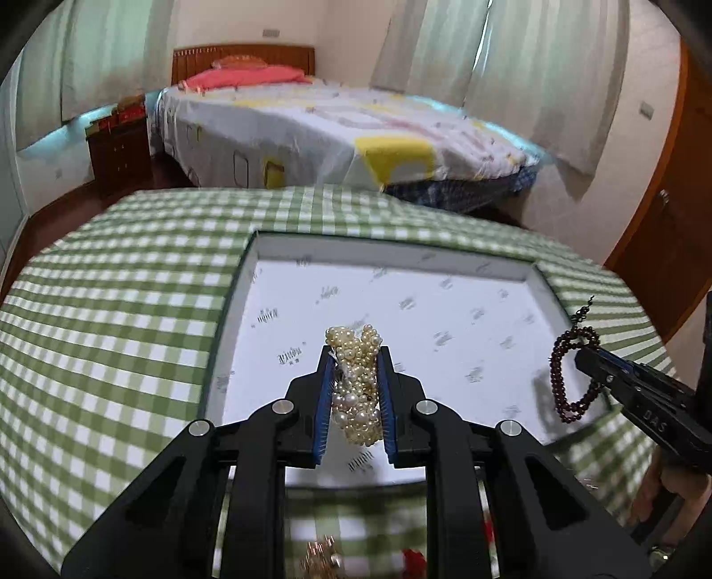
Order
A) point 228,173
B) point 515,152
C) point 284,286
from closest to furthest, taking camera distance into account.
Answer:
point 284,286, point 228,173, point 515,152

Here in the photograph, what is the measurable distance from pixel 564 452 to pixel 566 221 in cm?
167.0

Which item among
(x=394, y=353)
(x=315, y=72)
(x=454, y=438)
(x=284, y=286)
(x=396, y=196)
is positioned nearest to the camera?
(x=454, y=438)

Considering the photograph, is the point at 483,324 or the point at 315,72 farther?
the point at 315,72

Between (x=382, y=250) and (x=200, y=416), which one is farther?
(x=382, y=250)

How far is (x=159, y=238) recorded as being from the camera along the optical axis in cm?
26.7

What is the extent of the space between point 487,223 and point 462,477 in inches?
20.01

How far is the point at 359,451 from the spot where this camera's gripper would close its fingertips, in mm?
75

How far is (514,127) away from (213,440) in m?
1.767

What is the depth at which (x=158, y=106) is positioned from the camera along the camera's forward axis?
1.243 meters

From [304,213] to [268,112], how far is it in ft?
1.246

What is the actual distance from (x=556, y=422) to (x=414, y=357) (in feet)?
0.513

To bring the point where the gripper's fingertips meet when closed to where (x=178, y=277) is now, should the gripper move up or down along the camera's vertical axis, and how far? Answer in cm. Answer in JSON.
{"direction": "up", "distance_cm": 4.4}

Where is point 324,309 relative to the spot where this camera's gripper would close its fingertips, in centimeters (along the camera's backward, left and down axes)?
(-10.5, 2.8, -1.6)

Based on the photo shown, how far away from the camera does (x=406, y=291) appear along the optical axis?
26.9 cm

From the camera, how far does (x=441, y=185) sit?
599 mm

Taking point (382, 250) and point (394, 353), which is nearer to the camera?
point (394, 353)

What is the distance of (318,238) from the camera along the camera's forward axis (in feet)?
0.851

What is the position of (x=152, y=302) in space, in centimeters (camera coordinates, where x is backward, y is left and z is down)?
(-20.6, 19.2, 1.4)

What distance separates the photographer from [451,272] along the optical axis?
29.6 cm

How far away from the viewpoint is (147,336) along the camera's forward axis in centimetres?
18.2

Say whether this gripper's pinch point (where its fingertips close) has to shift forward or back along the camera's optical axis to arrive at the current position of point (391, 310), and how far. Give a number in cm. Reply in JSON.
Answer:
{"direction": "forward", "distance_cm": 11.8}

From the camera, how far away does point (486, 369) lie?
8.47 inches

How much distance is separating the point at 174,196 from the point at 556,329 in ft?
1.954

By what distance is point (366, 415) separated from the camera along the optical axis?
0.340 feet

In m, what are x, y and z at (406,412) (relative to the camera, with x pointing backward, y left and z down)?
(-0.078, -0.015, 0.039)

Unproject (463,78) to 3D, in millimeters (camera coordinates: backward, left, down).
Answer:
(-1262, -675, -1318)
